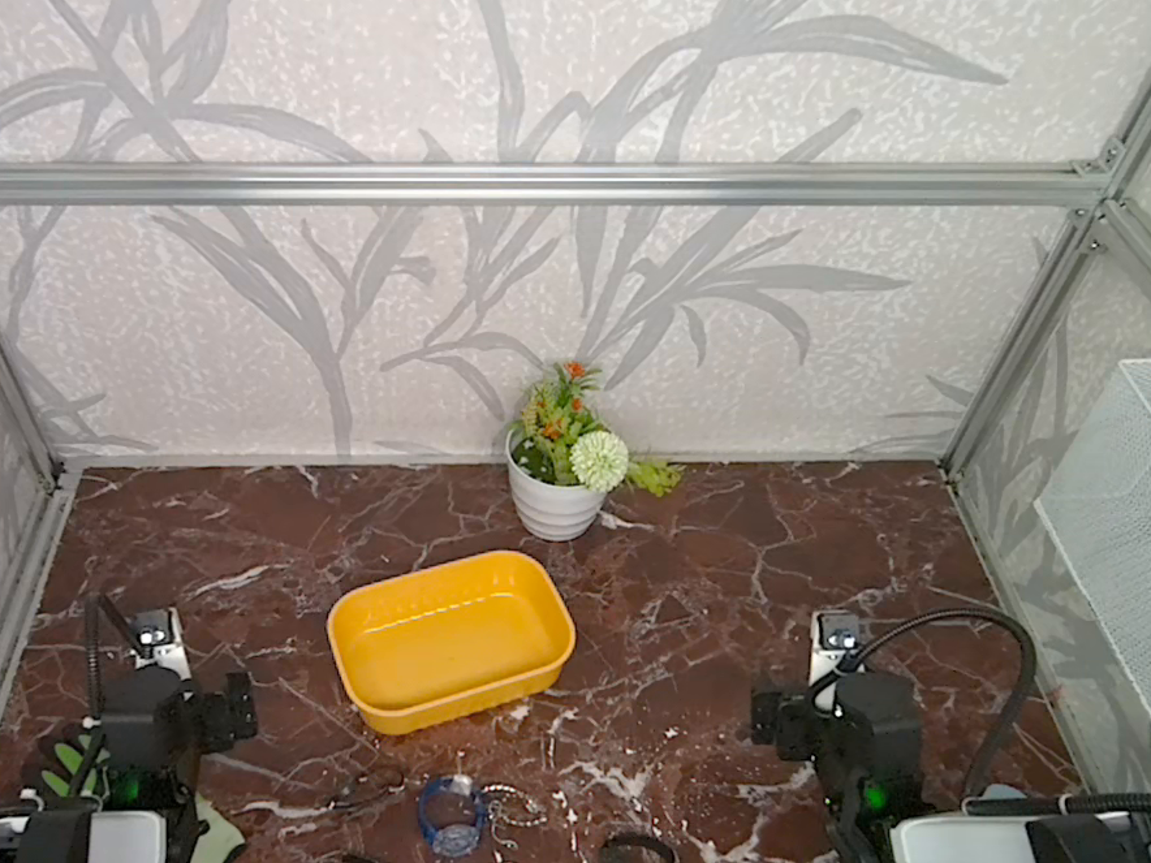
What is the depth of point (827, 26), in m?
0.871
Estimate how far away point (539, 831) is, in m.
0.922
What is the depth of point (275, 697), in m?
1.023
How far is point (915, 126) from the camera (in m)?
0.944
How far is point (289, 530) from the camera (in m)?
1.167
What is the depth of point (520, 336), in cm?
112.9
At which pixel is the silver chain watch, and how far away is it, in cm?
(517, 808), 92.8 cm
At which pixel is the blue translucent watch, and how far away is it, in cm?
(449, 841), 89.0 cm
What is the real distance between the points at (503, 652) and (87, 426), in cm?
61.7
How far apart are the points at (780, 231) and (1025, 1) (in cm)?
27.9
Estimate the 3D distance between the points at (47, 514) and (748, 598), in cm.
87.5
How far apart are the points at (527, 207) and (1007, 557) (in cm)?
72.9
